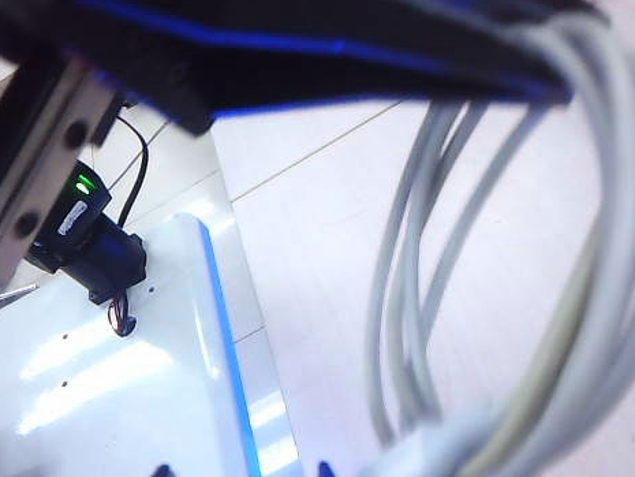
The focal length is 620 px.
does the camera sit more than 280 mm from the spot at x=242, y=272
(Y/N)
Y
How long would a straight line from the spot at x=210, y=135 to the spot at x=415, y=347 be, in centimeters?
around 54.7 cm
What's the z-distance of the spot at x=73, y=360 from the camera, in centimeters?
around 54.2 cm
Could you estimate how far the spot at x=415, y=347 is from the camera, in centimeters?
around 15.5 cm
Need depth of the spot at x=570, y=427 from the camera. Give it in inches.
around 3.3 in
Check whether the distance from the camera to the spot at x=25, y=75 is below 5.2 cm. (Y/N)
N
